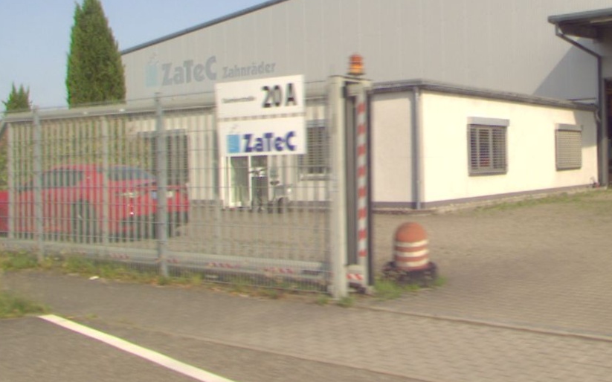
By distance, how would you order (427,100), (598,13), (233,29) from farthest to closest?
(233,29)
(598,13)
(427,100)

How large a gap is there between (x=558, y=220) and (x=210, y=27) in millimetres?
28174

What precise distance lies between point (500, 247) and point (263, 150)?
16.0 ft

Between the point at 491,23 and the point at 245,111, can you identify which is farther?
the point at 491,23

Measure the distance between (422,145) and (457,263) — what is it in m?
7.78

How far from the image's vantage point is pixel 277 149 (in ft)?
24.9

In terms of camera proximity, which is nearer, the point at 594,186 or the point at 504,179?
the point at 504,179

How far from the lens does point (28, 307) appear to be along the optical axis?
24.7 feet

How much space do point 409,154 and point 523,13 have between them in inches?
528

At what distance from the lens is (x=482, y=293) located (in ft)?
24.2

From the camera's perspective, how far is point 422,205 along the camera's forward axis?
17.0m

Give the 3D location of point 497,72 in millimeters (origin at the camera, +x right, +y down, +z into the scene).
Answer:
(7715, -4605, 28537)

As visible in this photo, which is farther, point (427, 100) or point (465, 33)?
point (465, 33)

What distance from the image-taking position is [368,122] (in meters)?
7.18

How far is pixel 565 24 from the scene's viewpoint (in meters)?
23.5

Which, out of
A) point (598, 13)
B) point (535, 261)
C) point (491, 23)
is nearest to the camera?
point (535, 261)

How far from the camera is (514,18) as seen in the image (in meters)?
27.9

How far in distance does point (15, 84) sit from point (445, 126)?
112 feet

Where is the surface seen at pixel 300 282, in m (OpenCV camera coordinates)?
(-0.02, 0.91, 7.63)

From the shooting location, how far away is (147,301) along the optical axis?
7.66 m

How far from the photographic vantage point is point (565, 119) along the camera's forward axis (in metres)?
23.5

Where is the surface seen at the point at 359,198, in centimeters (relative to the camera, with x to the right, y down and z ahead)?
(56, 7, 737)

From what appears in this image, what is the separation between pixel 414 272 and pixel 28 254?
567cm
